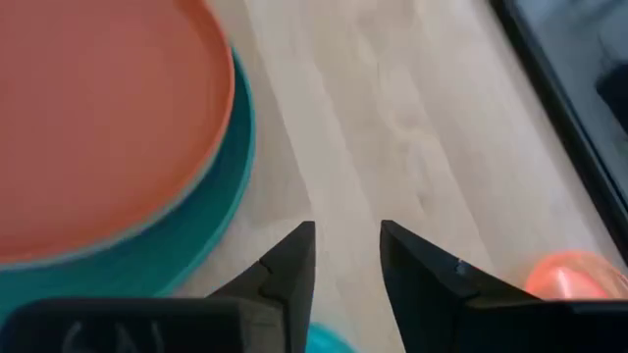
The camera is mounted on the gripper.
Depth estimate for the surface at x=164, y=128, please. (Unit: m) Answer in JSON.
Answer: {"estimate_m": 0.176}
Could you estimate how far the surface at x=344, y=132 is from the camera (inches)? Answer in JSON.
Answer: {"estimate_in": 10.4}
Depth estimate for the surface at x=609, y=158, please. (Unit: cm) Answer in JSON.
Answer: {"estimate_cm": 33.7}
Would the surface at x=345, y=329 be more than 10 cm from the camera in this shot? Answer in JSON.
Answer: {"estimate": true}
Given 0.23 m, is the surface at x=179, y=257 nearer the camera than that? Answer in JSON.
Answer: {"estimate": true}
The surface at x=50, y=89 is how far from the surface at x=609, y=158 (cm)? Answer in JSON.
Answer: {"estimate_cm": 48.3}
